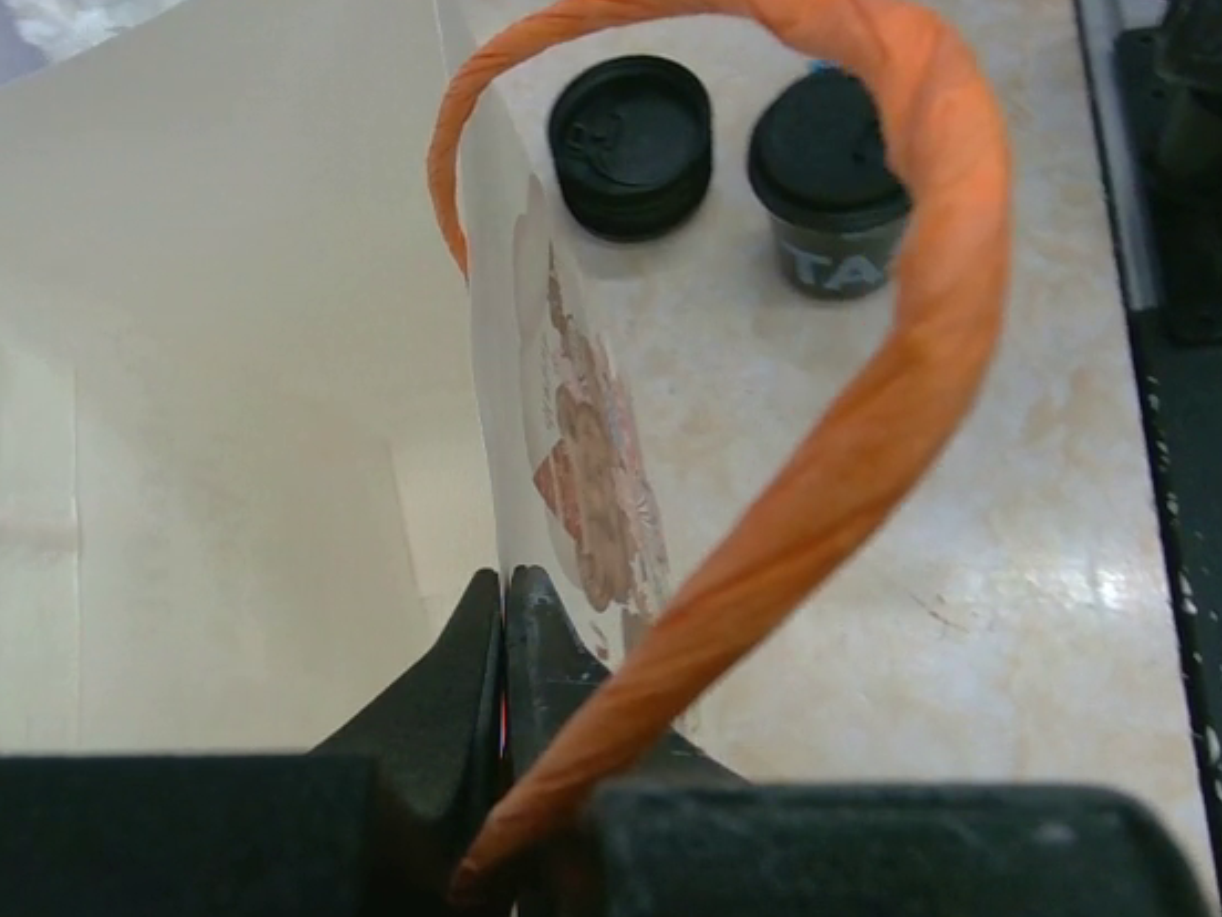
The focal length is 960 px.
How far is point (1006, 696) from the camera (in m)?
0.42
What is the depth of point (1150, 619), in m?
0.41
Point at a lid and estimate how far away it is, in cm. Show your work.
Position in the image: (627, 125)
Edges: (625, 58), (635, 240)
Apparent size = sqrt((635 - 625)^2 + (240 - 58)^2) = 182 px
Real size ≈ 10.4 cm
Distance from the camera = focal length * real size / apparent size = 960 * 10.4 / 182 = 54.9 cm
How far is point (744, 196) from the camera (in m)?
0.56
